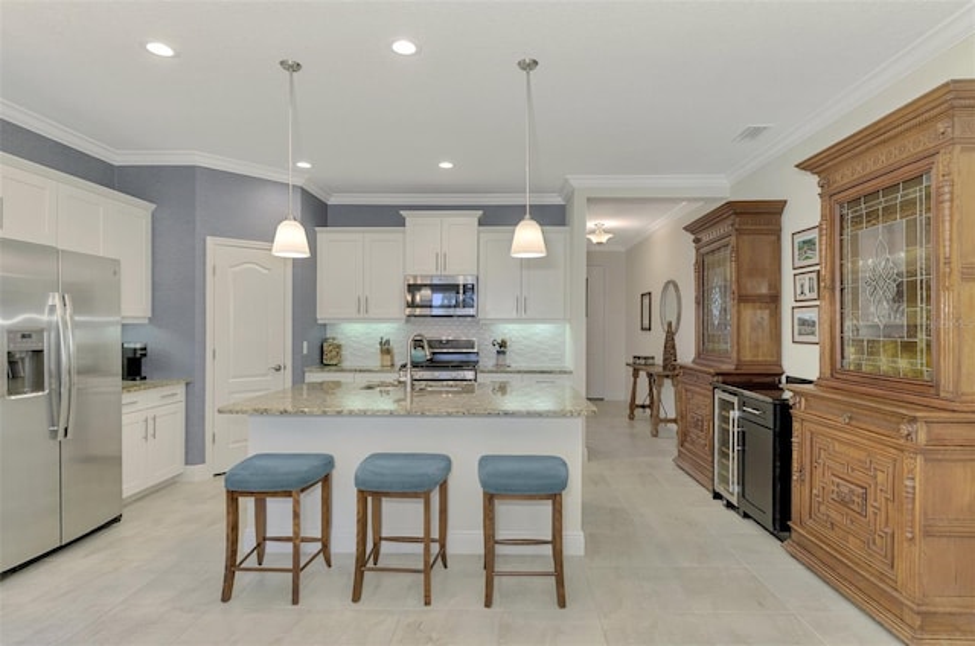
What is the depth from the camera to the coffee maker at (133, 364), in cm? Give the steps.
Opposite edges: (134, 343), (134, 380)
True size across the view ~ 31.9 cm
Size in pixels = 380 - 343 = 37 px
Focal length ~ 510 px
Distance = focal length * true size / size in pixels = 510 * 31.9 / 37 = 439.7 cm
